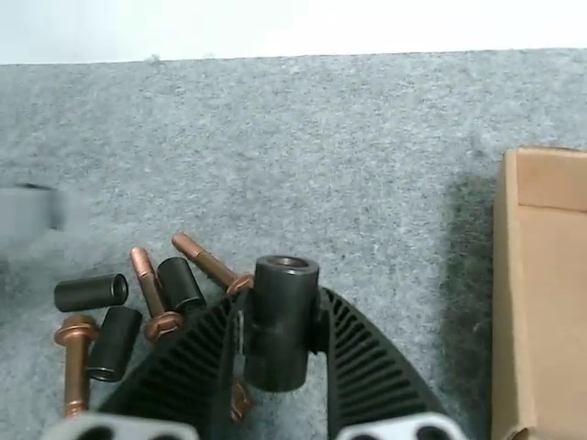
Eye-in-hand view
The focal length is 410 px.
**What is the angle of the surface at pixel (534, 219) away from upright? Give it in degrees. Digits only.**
88

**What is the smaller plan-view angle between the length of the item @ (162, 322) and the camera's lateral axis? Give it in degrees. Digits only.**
57

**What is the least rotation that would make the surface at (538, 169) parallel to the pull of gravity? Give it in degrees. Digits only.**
4

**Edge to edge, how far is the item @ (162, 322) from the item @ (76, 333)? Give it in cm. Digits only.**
2.4

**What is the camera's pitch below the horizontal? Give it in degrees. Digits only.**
47

